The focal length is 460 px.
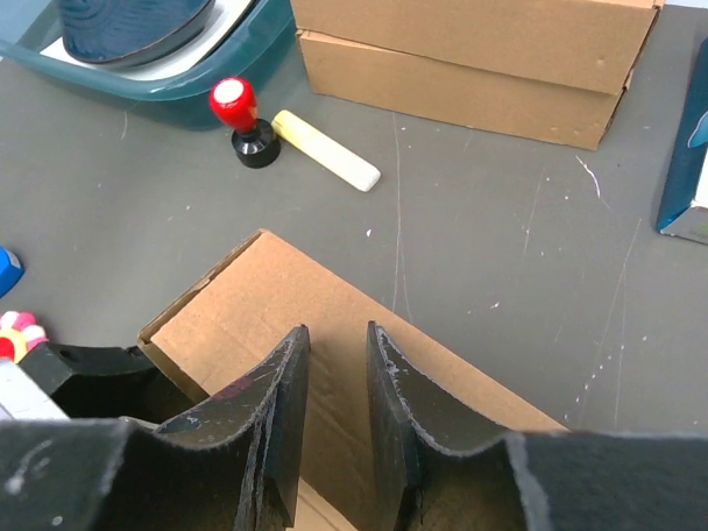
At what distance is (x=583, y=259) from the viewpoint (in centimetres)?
33.2

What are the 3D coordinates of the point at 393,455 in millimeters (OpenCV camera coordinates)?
(7, 34, 80)

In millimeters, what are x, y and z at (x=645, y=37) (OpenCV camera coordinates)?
(176, -138, 277)

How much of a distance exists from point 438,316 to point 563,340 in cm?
8.6

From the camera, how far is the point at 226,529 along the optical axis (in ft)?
0.186

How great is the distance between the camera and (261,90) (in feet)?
1.485

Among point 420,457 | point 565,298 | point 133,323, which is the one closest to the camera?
point 420,457

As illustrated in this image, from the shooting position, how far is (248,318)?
0.518ft

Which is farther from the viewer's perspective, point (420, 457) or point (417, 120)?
point (417, 120)

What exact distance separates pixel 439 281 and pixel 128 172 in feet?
1.033

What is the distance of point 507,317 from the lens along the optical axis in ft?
1.063

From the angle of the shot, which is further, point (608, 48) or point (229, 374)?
point (608, 48)

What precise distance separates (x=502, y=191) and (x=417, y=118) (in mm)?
105

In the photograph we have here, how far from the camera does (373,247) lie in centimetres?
36.4

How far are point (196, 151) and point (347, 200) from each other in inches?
6.43

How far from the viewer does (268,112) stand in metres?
0.440

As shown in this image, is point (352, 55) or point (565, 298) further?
point (352, 55)

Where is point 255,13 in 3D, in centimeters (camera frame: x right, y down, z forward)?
(-8.0, -20.6, 37.2)

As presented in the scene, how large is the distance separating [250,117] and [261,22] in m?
0.080

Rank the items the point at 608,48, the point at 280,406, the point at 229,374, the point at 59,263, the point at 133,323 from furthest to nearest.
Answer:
the point at 59,263
the point at 133,323
the point at 608,48
the point at 229,374
the point at 280,406

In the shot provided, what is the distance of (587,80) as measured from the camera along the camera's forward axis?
31.1cm

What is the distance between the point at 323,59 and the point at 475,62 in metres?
0.135

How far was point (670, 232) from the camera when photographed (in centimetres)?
32.4
